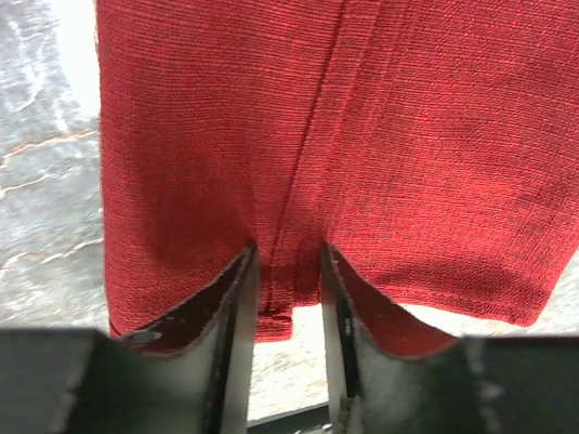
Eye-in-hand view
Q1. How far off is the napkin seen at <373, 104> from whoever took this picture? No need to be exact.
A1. 0.13 m

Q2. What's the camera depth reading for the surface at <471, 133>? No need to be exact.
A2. 0.14 m

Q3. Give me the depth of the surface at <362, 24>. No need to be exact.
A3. 0.11 m

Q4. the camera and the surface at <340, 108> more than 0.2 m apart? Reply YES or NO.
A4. NO

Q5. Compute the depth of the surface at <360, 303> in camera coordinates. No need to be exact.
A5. 0.09 m

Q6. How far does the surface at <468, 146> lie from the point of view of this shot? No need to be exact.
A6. 0.14 m

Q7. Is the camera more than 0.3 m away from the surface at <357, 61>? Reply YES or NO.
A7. NO

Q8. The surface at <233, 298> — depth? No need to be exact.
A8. 0.10 m

